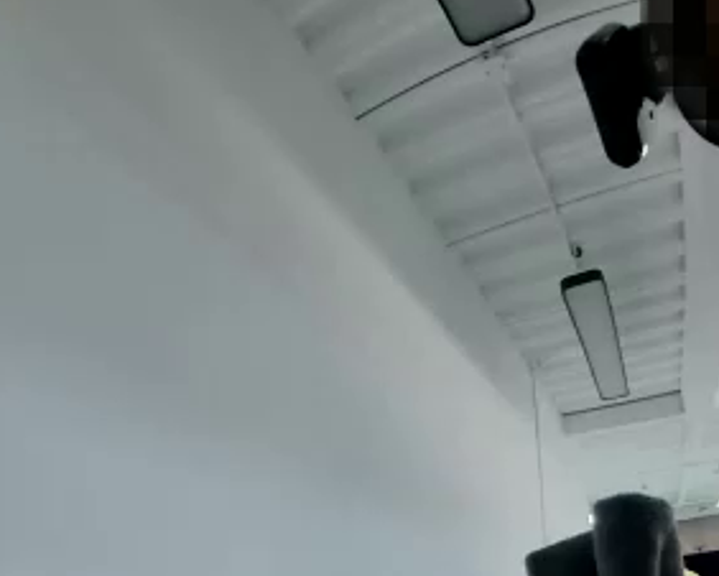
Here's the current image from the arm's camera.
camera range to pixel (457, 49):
1.24 meters
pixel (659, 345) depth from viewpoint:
2.01 meters
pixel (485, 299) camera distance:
2.04 meters
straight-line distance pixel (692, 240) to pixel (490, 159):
1.04 meters
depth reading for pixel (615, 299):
1.84 meters
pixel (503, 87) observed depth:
1.27 meters
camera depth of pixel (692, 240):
1.42 meters
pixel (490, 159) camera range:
1.49 meters
